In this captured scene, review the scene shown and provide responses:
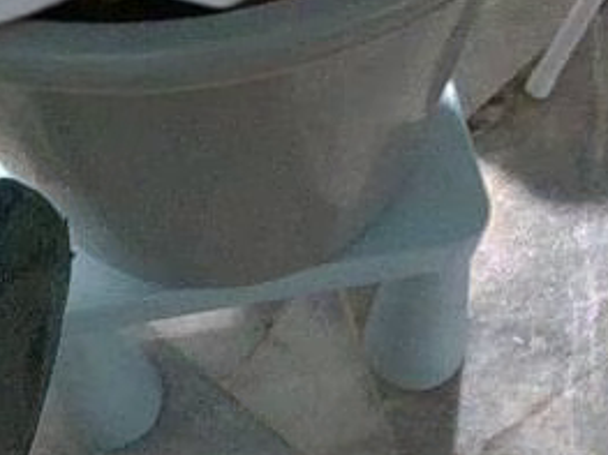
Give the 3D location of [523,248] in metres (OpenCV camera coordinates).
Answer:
(0.200, 0.019, 0.855)

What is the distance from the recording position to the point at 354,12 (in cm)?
24.5

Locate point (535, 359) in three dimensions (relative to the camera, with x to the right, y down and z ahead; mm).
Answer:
(201, 115, 815)

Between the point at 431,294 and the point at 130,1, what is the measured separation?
44.6cm

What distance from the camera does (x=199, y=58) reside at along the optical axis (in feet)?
0.788

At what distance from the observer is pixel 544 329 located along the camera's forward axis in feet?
2.712

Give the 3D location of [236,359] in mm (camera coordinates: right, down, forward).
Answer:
(-58, 115, 812)

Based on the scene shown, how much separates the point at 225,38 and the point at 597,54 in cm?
77.6

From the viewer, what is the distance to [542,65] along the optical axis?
35.31 inches

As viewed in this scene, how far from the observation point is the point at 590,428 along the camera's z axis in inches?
31.24

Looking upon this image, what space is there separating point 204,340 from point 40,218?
73.0cm

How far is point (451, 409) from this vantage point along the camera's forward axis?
0.798 metres

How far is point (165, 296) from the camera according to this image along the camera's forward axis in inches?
21.20

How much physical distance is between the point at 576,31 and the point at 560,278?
0.229 metres

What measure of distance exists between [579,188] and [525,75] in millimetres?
129

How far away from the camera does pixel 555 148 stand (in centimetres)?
89.6

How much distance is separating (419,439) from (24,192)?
0.725 m

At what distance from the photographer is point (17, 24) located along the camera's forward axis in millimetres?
237
